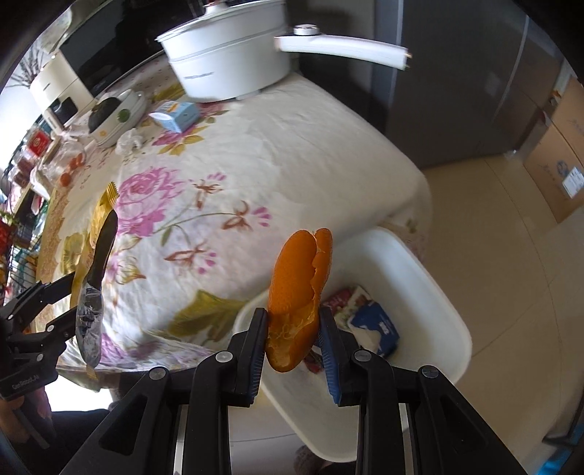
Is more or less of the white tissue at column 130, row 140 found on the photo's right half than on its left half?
less
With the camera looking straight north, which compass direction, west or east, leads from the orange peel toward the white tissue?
west
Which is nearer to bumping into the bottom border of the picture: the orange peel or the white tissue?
the orange peel
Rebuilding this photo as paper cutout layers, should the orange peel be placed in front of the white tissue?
yes
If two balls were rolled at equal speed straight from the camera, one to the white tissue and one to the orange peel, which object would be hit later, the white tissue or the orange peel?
the white tissue
